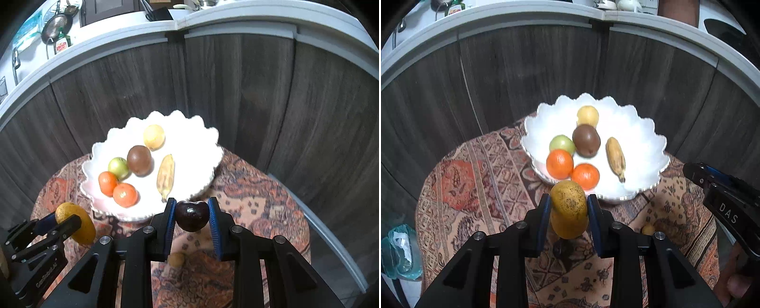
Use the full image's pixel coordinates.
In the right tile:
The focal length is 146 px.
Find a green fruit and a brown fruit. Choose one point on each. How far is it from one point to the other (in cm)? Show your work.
Green fruit: pixel (562, 143), depth ≈ 25.6 cm
Brown fruit: pixel (586, 141), depth ≈ 26.1 cm
Offset across the image ≈ 4.4 cm
Depth offset = 26.1 - 25.6 = 0.5 cm
Total distance = √(offset across the image² + depth offset²) = √(4.4² + 0.5²) = 4.4 cm
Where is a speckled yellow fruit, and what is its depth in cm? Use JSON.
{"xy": [569, 209], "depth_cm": 10.6}
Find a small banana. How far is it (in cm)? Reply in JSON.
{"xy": [615, 158], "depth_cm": 26.3}
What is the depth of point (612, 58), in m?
0.383
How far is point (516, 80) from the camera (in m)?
0.344
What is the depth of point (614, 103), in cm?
34.0
